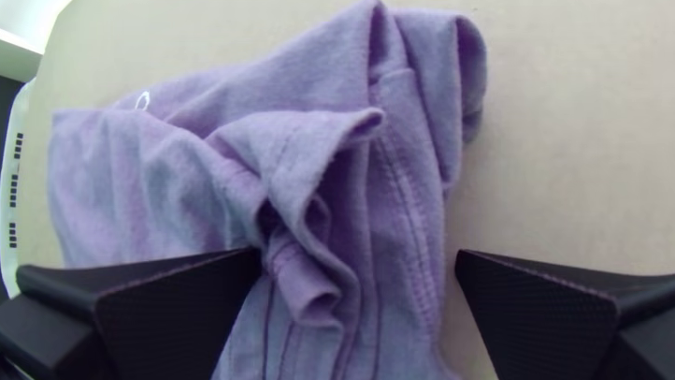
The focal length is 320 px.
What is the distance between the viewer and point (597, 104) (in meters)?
0.10

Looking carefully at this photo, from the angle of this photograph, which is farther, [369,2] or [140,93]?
[140,93]

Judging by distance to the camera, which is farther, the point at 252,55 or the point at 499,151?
the point at 252,55

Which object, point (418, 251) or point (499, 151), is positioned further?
point (499, 151)

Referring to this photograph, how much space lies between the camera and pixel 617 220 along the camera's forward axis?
0.09 metres

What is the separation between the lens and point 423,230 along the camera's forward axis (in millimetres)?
82

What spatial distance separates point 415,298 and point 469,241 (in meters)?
0.04

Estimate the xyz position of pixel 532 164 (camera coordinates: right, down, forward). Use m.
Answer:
(0.074, -0.009, 0.107)

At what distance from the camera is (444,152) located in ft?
0.27

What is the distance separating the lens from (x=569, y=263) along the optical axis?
99 mm

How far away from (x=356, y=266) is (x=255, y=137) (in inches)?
1.79

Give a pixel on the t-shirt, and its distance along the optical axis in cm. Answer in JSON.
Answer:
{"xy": [404, 196], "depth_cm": 8.2}

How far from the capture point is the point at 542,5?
0.343ft

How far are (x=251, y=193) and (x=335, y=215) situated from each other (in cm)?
2.5

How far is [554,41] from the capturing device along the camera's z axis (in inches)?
4.05

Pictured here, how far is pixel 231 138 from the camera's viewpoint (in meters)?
0.10

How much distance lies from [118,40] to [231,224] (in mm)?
264

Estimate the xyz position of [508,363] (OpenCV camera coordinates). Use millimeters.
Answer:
(46, 49, 70)
